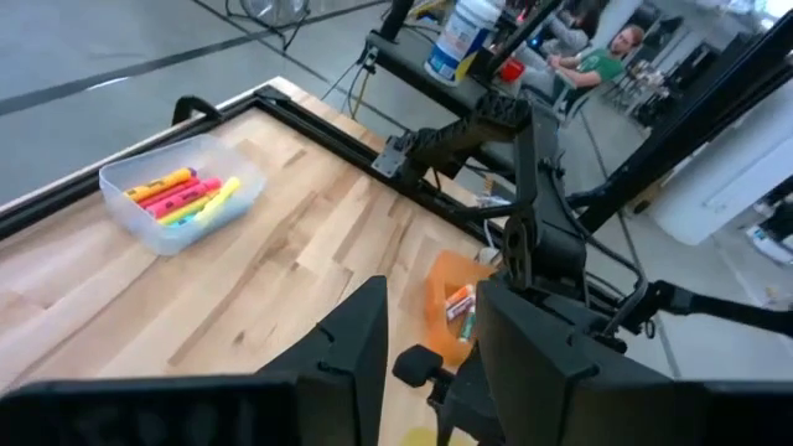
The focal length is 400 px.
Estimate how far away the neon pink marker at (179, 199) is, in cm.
54.5
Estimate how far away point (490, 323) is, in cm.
9.3
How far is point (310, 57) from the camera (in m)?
2.844
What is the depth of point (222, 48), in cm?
245.3
